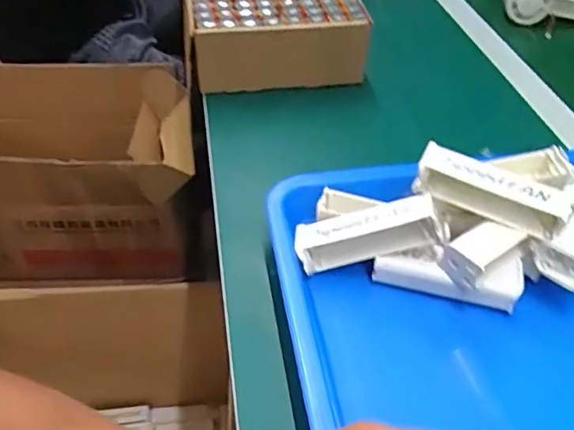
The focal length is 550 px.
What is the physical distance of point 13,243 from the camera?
85.5 cm

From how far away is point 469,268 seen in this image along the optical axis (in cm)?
36.2

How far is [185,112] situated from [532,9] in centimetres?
51.3

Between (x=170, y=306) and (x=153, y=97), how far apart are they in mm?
349

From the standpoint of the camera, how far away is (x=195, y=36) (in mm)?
548

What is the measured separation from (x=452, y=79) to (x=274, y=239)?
0.39 meters

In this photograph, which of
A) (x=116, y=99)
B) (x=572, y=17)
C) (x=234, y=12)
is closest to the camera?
(x=234, y=12)

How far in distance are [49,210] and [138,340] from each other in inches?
9.18

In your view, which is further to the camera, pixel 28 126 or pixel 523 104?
pixel 28 126

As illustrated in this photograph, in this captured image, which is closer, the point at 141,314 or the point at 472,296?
the point at 472,296

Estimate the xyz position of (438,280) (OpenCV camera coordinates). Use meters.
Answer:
(0.106, 0.046, 0.380)

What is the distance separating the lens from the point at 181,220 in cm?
82.0

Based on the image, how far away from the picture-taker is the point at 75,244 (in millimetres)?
850

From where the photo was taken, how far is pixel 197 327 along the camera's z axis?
31.40 inches

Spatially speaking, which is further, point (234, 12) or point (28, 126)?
point (28, 126)

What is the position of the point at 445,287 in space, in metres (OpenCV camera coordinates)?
(0.111, 0.051, 0.382)

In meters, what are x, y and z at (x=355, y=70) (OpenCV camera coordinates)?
(0.079, -0.166, 0.629)

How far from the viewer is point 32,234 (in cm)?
84.0

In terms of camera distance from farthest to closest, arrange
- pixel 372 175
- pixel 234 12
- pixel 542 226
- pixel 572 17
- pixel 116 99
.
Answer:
pixel 116 99 → pixel 572 17 → pixel 234 12 → pixel 372 175 → pixel 542 226

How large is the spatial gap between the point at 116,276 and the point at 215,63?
18.20 inches

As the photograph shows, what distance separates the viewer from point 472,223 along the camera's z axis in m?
0.40

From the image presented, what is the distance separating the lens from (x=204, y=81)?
617mm

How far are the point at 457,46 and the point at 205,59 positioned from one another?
318mm
